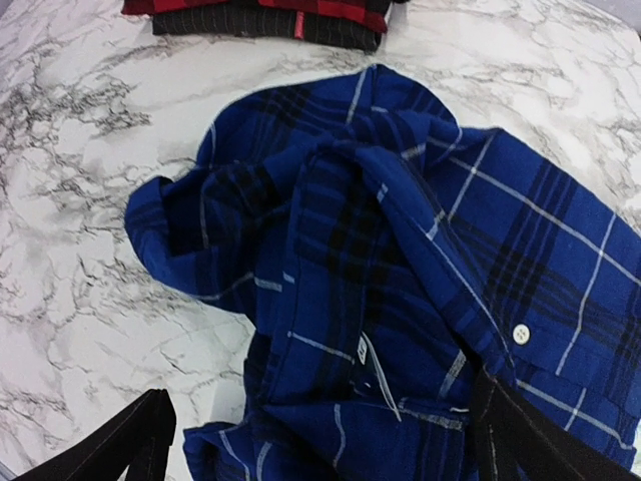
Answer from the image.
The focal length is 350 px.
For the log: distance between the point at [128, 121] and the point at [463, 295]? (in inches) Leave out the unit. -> 12.0
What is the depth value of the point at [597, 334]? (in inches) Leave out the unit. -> 7.1
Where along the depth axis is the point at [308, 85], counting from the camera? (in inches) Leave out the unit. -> 9.8
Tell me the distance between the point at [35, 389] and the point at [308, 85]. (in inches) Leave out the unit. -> 14.2
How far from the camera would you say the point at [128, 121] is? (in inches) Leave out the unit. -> 10.9
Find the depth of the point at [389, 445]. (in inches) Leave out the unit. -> 5.0
